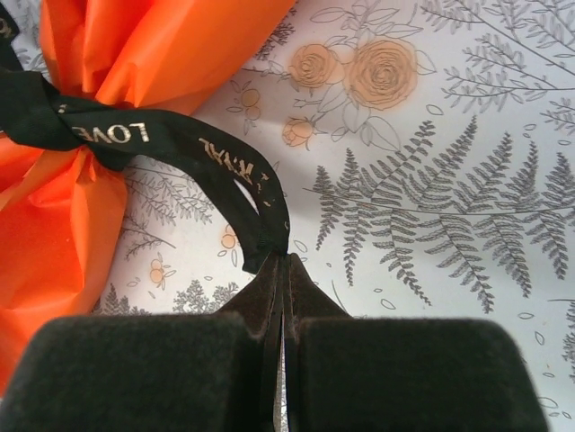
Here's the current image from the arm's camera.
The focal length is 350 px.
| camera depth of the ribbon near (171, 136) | 17.0 centimeters |
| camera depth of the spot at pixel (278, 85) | 21.7 centimeters |
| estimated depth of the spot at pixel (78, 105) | 17.6 centimeters |
